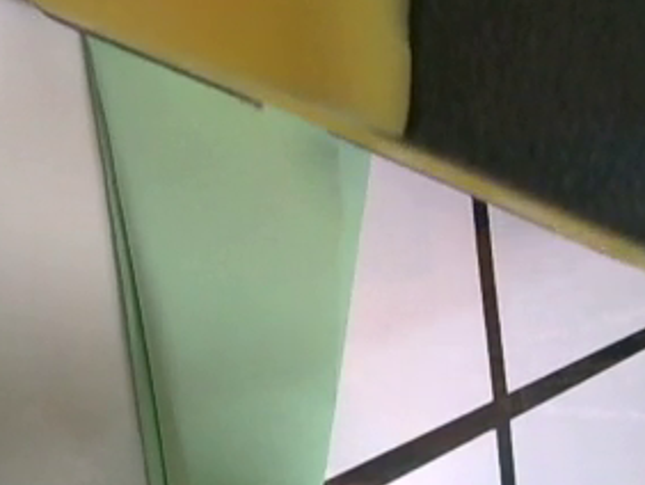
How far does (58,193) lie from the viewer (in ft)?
0.26

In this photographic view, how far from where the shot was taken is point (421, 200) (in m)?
0.12

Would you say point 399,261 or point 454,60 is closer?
point 454,60

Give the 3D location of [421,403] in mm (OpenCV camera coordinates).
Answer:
(13, 21, 118)

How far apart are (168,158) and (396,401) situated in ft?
0.15

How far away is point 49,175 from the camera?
8.0 centimetres

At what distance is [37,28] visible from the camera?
3.14 inches

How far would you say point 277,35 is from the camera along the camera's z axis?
0.185ft

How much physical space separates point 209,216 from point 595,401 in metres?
0.09

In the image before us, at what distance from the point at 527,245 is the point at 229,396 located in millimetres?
64

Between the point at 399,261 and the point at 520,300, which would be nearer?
the point at 399,261

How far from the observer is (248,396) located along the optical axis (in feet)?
0.31

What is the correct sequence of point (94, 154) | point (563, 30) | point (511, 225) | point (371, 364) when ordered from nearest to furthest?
point (563, 30)
point (94, 154)
point (371, 364)
point (511, 225)

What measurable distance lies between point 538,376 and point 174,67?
0.09 meters

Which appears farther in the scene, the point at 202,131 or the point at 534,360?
the point at 534,360

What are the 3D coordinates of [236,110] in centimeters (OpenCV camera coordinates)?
(-0.9, -1.4, 9.4)

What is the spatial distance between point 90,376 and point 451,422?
58 millimetres

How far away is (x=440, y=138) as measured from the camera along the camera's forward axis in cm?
5.3

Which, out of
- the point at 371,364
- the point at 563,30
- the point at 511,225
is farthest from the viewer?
the point at 511,225

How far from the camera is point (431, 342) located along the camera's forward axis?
12.0 centimetres

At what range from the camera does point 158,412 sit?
0.285 feet

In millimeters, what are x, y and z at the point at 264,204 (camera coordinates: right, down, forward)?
(-6, -4, 98)
